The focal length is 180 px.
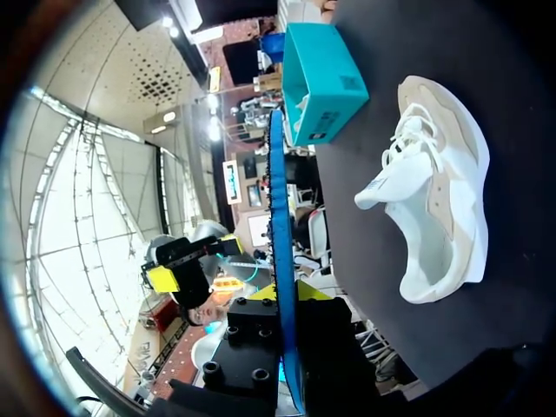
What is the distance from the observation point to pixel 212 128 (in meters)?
5.759

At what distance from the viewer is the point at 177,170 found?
5.657 metres

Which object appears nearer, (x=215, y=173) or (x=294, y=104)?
(x=294, y=104)

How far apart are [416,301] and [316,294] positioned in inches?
5.56

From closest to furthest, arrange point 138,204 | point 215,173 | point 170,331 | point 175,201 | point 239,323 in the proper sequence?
point 239,323 < point 170,331 < point 138,204 < point 175,201 < point 215,173

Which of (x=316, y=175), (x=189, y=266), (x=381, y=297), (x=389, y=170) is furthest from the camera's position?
(x=316, y=175)

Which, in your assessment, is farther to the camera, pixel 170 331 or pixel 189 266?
pixel 170 331

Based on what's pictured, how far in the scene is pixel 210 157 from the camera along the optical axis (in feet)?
21.113

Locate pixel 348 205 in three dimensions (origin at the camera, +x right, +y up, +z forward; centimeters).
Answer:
(20.1, 2.8, 60.4)

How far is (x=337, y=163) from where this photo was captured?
637 millimetres

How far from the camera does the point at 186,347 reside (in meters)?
2.492

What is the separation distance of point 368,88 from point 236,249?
1.369 ft

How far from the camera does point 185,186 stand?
5936 mm

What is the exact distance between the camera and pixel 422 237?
0.187 metres

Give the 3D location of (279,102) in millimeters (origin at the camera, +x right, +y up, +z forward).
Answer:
(-269, 2785, 3954)

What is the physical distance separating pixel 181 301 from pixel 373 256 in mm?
476

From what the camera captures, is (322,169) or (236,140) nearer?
(322,169)

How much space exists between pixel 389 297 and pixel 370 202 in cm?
37.2

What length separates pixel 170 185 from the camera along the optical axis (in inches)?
221.49

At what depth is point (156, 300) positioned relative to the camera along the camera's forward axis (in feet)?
12.901

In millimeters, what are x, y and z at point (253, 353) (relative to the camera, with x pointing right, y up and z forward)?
(-14, -54, 55)

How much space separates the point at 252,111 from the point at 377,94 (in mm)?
4586

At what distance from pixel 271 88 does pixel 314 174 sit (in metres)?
4.038
